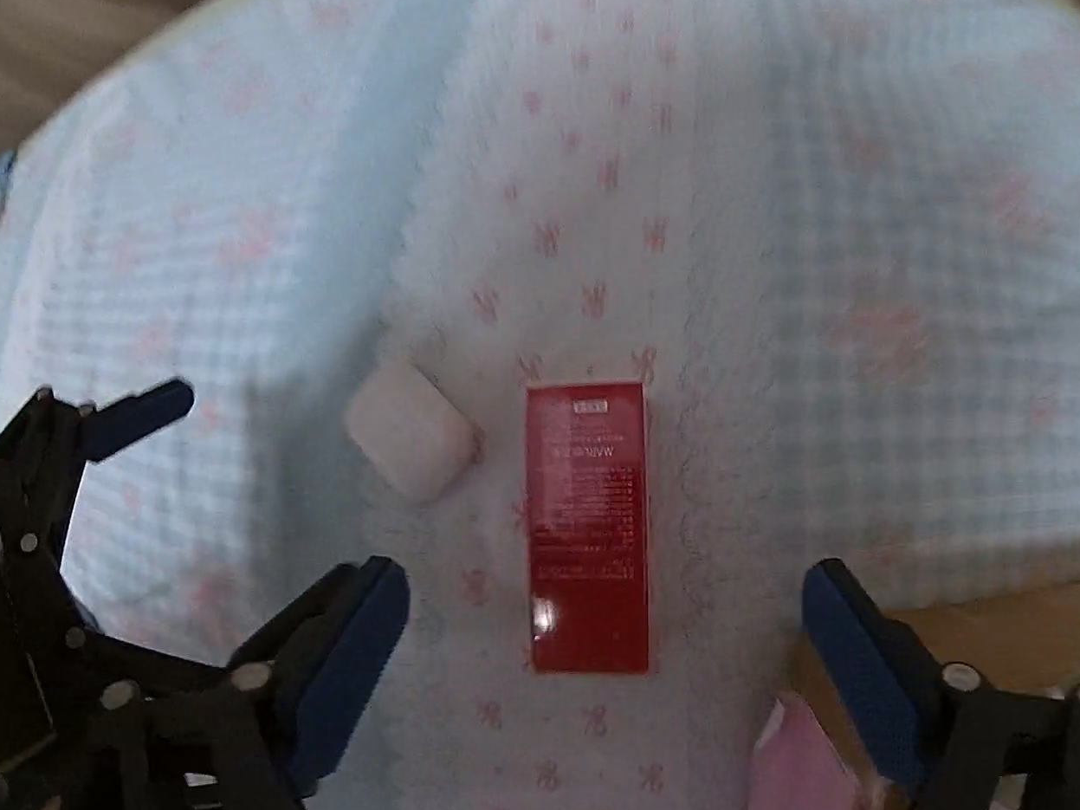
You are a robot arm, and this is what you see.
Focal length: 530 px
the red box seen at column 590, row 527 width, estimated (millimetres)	41
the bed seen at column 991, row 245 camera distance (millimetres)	198
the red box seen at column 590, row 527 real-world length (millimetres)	100
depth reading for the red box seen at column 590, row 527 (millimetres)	173
